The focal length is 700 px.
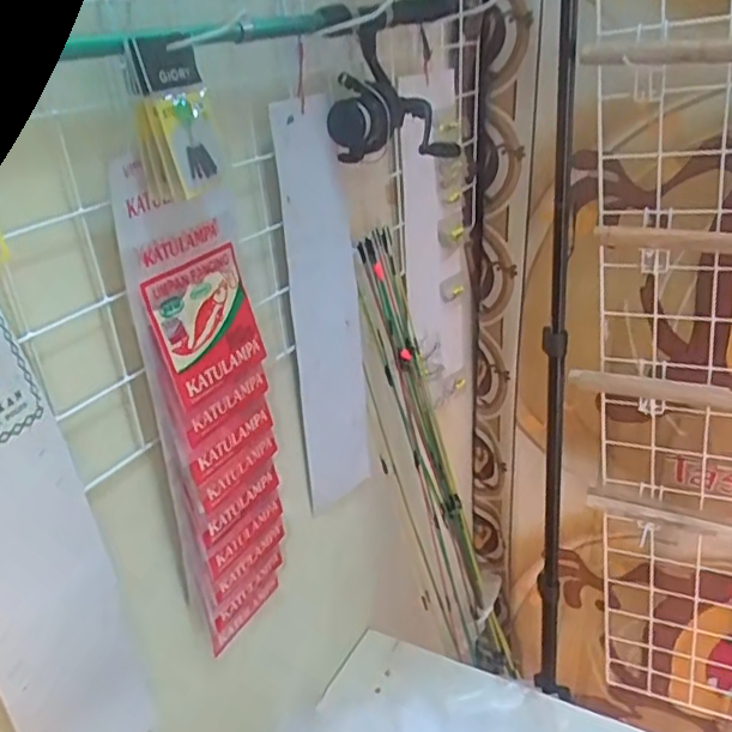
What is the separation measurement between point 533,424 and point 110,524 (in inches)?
24.51

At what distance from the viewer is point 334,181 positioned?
26.38 inches

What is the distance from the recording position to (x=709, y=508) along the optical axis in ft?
2.894

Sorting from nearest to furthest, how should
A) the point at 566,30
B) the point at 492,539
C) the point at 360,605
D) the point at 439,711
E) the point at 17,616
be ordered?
the point at 17,616 < the point at 566,30 < the point at 439,711 < the point at 360,605 < the point at 492,539

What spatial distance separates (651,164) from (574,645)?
0.819 m

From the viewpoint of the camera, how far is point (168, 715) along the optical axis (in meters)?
0.676

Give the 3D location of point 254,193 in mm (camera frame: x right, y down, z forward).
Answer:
(-93, -144, 586)

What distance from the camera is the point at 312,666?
79.5 centimetres

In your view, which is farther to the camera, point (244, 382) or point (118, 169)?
point (244, 382)

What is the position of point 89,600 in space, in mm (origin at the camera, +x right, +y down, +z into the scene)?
(-194, 165, 491)

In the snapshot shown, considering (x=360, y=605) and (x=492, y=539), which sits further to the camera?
(x=492, y=539)

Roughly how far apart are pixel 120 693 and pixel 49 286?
12.38 inches

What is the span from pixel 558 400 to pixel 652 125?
0.339 m

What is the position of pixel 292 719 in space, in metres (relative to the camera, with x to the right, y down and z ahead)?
(-0.078, 0.379, 0.746)

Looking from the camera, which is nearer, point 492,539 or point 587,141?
point 587,141

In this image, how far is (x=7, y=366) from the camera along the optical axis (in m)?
0.398

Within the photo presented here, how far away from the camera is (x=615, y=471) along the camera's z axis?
1.030 meters

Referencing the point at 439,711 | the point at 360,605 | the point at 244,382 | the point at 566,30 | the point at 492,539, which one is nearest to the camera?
the point at 244,382

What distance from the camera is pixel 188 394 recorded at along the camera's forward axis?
51.1cm

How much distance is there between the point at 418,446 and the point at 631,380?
255mm

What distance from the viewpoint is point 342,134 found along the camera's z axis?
647 mm

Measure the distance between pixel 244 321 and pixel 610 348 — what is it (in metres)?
0.469

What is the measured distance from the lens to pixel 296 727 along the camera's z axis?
74.3cm
